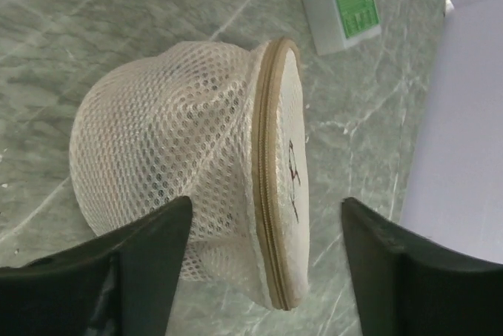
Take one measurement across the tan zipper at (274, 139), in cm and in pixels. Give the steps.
Actual size ≈ 13.6 cm
Opposite edges: (274, 40), (274, 307)
Size in pixels = 307 - 40 = 267 px
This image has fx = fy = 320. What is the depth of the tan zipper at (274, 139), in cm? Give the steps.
Distance = focal length × actual size / size in pixels = 320 × 13.6 / 267 = 16.3 cm
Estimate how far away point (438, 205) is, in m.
0.56
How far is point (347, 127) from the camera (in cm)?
43.3
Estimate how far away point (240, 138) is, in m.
0.14
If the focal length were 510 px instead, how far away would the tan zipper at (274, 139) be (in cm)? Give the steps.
Distance = focal length × actual size / size in pixels = 510 × 13.6 / 267 = 26.0 cm
